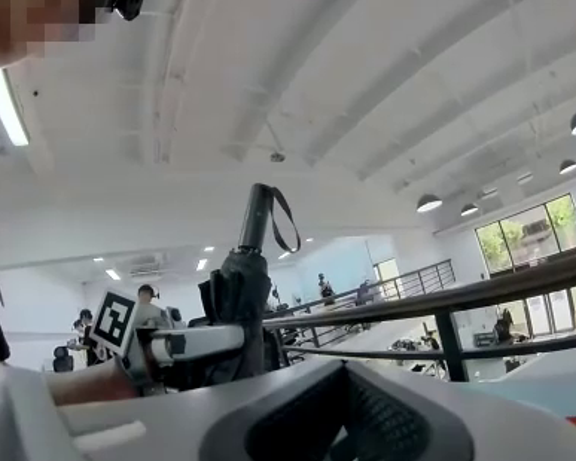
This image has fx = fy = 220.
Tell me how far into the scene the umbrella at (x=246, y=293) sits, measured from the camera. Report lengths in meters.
About 0.249 meters.
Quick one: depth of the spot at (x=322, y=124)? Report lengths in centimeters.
About 356.8 centimeters.
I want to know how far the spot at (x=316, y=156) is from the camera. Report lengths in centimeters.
About 428.2 centimeters.
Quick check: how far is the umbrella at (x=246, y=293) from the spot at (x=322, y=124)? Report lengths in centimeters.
About 384.1 centimeters.
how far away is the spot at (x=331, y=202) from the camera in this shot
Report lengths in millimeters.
About 4613 millimeters.
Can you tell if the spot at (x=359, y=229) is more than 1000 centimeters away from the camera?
No.
